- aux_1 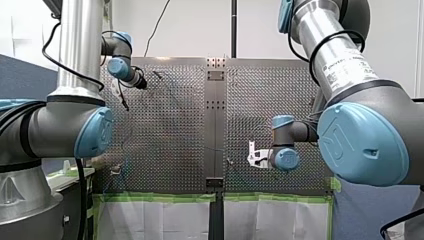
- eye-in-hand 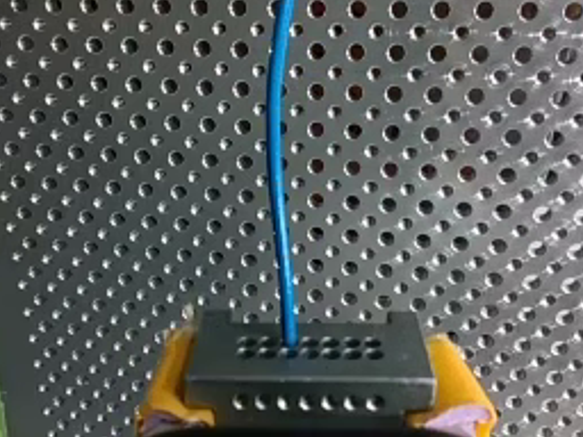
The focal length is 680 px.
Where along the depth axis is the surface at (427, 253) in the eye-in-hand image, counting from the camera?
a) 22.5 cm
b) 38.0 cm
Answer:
b
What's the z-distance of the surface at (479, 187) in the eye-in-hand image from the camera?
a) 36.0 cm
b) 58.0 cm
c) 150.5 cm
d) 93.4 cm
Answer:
a
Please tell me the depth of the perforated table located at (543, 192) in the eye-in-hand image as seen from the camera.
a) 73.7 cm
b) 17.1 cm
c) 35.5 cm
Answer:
c
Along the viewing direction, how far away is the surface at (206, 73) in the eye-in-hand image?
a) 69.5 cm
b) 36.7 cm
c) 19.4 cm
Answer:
b
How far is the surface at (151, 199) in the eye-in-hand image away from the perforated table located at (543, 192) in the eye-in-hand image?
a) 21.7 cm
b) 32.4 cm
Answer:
a
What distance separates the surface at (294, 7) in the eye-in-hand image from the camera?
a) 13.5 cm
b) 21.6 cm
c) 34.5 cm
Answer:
c
